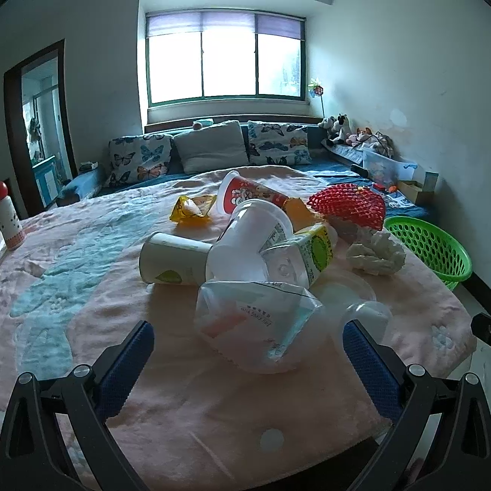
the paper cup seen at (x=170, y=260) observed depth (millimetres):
268
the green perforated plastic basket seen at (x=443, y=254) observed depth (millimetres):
484
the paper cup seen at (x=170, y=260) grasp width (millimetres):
60
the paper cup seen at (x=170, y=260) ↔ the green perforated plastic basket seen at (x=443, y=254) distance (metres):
0.682
